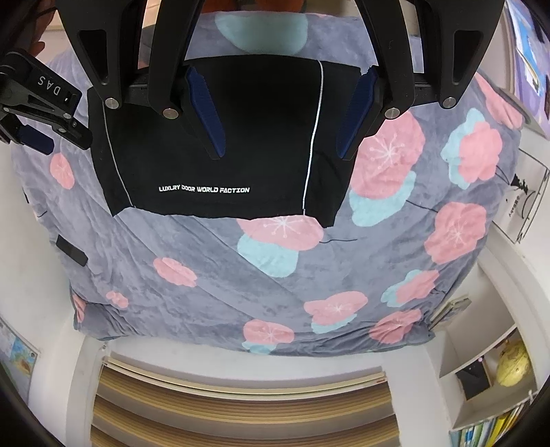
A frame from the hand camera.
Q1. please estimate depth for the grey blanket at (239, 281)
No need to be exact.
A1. 60 cm.

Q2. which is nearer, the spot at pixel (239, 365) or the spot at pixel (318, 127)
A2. The spot at pixel (318, 127).

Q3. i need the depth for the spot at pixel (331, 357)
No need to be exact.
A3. 79 cm.

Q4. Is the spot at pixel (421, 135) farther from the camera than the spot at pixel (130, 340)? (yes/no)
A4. No.

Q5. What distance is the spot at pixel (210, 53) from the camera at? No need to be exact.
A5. 28 cm.

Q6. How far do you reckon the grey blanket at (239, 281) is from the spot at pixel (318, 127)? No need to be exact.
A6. 47 cm.

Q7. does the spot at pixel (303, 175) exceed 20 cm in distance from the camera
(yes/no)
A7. Yes.

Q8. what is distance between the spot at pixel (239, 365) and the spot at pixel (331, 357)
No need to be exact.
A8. 42 cm.

